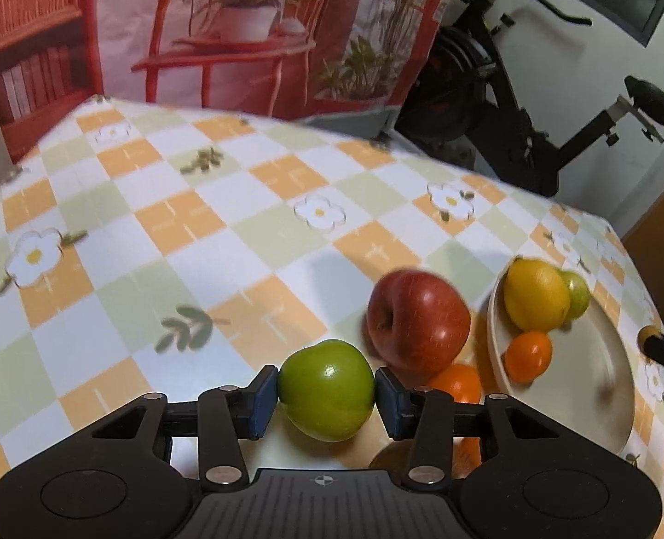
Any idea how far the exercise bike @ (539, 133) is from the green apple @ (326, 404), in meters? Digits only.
1.06

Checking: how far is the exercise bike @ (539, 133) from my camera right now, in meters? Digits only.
0.84

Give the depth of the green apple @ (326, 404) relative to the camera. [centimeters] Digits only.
13

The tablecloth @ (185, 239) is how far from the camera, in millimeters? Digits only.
236

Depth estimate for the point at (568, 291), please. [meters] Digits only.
0.23

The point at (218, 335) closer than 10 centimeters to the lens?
no

